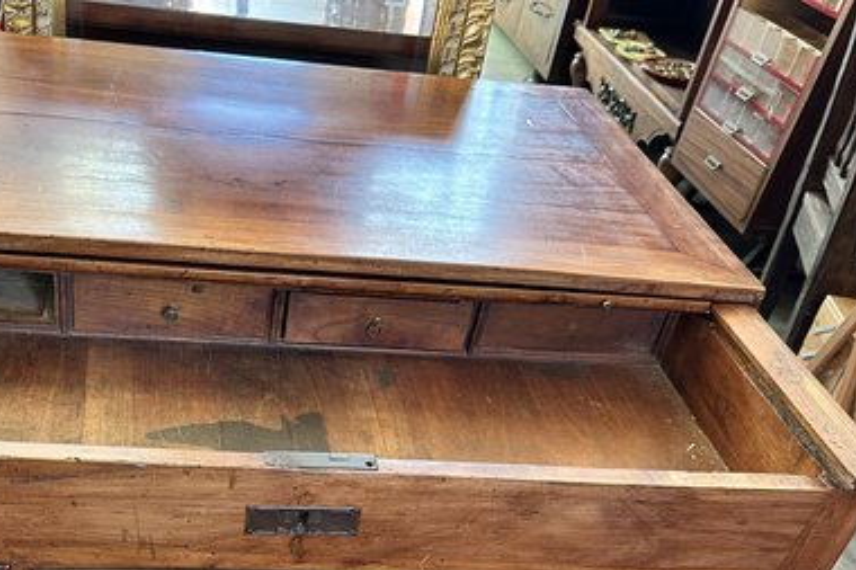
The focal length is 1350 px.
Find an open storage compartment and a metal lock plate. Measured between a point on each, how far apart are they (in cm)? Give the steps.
Open storage compartment: at (262, 444), depth ≈ 141.3 cm
Metal lock plate: at (302, 521), depth ≈ 130.2 cm
Offset across the image ≈ 8.4 cm
Depth offset = 141.3 − 130.2 = 11.1 cm
Total distance = √(offset across the image² + depth offset²) = √(8.4² + 11.1²) = 13.9 cm
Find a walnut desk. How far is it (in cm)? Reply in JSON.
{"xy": [239, 399], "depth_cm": 147.3}
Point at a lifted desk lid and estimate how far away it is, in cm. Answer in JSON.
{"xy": [244, 170], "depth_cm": 158.8}
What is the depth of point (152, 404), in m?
1.447
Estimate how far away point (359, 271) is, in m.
1.429
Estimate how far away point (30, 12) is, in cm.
206.6
